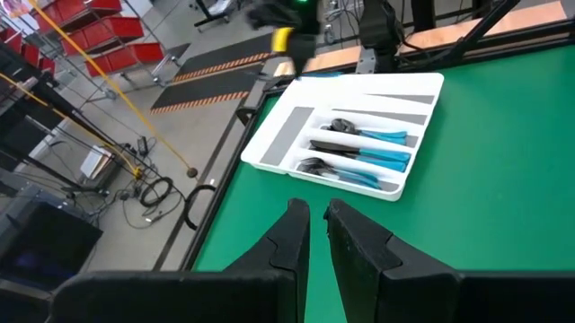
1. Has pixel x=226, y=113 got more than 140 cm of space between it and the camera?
yep
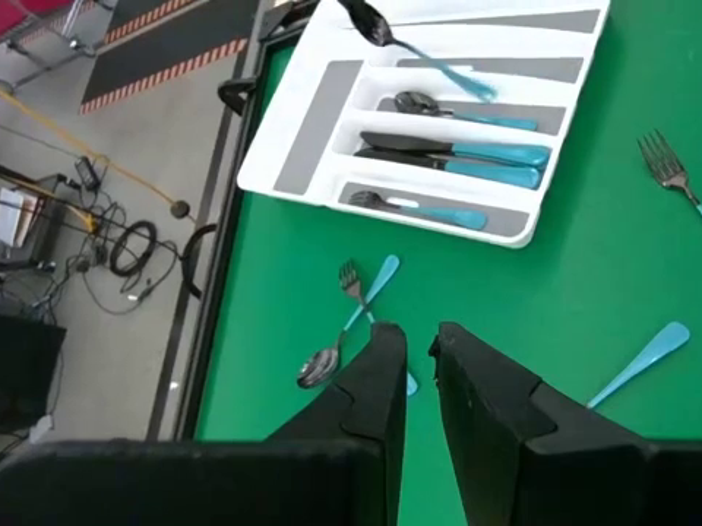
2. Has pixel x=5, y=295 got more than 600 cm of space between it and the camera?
nope
